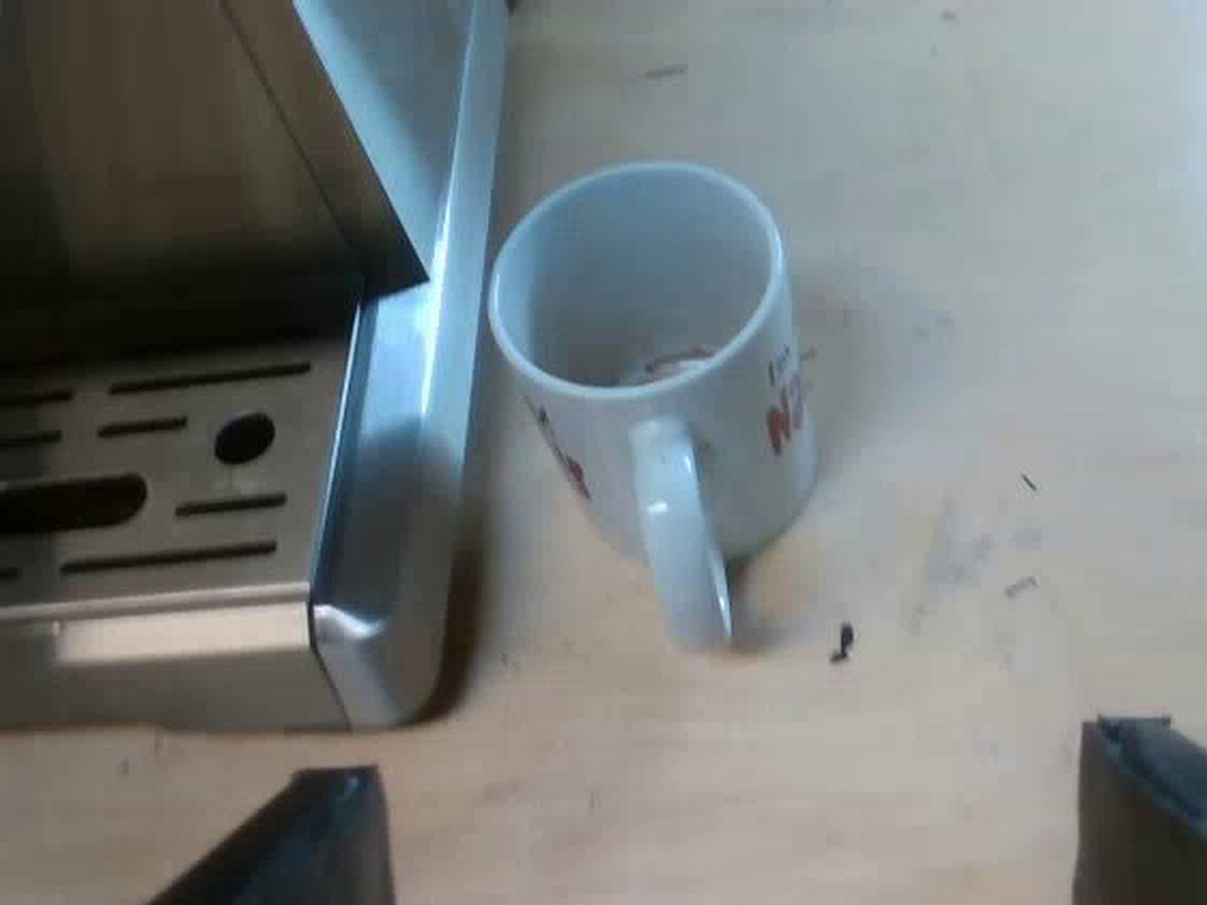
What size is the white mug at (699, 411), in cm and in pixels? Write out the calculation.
Physical size ≈ 12.0 cm
Edge pixels: (583, 179), (764, 541)
Size in pixels = √((764 − 583)² + (541 − 179)²) = 405 px
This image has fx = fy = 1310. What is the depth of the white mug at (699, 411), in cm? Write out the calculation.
Depth = focal length × physical size ÷ size in pixels = 1310 × 12.0 ÷ 405 = 38.8 cm
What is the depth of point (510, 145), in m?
0.52
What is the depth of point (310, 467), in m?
0.38
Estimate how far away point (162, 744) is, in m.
0.41
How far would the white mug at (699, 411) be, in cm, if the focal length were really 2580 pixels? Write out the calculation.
Depth = focal length × physical size ÷ size in pixels = 2580 × 12.0 ÷ 405 = 76.4 cm
